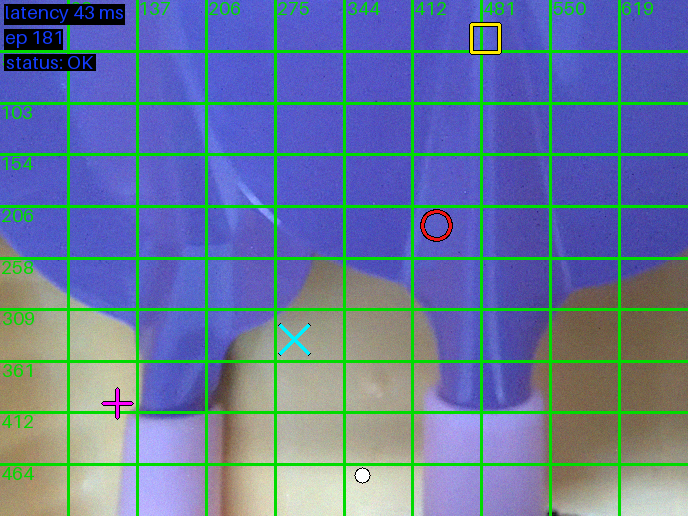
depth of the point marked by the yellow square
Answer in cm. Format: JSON {"estimate_cm": 7.1}
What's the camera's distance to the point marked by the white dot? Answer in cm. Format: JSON {"estimate_cm": 12.8}
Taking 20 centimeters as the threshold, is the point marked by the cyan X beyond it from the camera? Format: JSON {"estimate": false}
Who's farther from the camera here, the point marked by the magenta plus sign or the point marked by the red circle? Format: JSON {"estimate": "point marked by the magenta plus sign"}
